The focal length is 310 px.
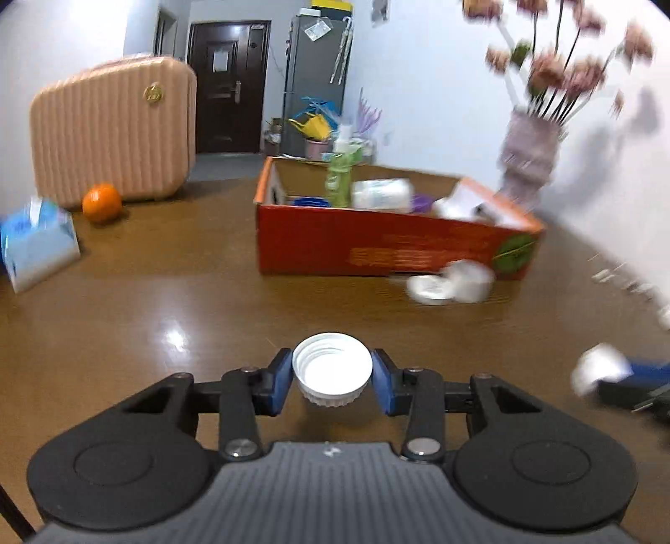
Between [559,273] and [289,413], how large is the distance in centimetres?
44.2

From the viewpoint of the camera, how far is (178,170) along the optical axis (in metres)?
0.433

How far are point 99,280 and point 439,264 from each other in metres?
0.358

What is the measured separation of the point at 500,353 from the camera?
23.5 centimetres

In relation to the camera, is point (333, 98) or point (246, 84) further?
point (246, 84)

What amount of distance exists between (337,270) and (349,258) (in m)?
0.017

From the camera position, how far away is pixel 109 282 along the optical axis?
25.7 centimetres

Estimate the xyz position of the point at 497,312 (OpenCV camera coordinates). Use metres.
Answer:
(0.167, 0.034, 0.287)

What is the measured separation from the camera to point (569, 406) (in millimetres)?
183

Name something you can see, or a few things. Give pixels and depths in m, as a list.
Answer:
- brown table (167, 301): 0.246 m
- white threaded screw cap (332, 368): 0.136 m

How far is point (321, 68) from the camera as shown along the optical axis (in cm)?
248.1

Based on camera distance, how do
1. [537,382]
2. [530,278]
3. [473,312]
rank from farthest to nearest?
[530,278] > [473,312] > [537,382]

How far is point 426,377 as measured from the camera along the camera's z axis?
0.320ft

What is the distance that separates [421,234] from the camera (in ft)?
0.958

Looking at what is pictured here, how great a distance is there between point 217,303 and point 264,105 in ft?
15.373

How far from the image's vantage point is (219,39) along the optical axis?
330.2 cm

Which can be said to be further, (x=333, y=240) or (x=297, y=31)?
(x=297, y=31)

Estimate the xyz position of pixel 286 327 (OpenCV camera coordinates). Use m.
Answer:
(-0.037, 0.038, 0.241)
